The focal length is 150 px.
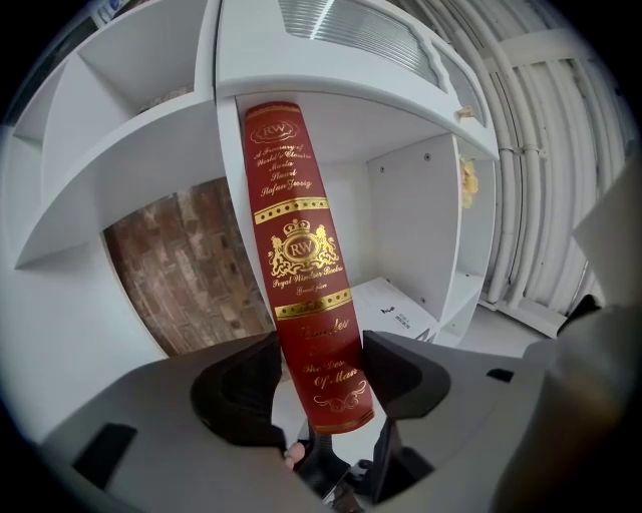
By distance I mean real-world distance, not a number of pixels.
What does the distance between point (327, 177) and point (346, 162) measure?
0.069 m

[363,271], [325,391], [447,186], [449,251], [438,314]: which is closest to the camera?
[325,391]

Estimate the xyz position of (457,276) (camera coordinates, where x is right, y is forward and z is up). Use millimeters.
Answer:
(480, 426, -67)

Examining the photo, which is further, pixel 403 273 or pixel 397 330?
pixel 403 273

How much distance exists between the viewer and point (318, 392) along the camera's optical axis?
0.254 ft

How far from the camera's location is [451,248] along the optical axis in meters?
0.233

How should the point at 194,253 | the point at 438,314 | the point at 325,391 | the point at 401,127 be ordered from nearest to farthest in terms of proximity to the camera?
the point at 325,391 → the point at 401,127 → the point at 438,314 → the point at 194,253

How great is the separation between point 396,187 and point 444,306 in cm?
29.0

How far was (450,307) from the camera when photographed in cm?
31.5

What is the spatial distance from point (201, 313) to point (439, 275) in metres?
0.636

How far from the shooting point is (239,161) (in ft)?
0.298

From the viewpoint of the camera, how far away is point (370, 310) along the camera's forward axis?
307 mm

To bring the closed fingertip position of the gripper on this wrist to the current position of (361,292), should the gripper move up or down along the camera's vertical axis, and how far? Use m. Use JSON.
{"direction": "down", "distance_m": 0.034}

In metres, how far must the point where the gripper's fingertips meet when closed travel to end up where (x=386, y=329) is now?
0.206

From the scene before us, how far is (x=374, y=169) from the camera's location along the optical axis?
355 millimetres

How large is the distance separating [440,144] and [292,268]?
318mm

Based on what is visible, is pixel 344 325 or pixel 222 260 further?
pixel 222 260

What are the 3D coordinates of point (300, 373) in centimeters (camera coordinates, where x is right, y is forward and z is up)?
(-1.3, 8.0, -7.3)

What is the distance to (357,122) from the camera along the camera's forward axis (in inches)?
5.88

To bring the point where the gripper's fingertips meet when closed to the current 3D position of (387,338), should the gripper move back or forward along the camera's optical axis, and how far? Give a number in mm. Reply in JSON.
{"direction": "back", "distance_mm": 39}

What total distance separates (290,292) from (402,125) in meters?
0.253

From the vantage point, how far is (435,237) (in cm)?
26.0

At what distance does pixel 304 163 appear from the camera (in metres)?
0.085

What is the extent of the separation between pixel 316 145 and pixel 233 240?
0.304 metres

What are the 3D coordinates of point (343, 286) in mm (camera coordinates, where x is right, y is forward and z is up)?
(13, 87, -17)

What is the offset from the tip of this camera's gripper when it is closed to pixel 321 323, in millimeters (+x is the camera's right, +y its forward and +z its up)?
(-8, -32, 18)

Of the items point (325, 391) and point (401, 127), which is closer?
point (325, 391)
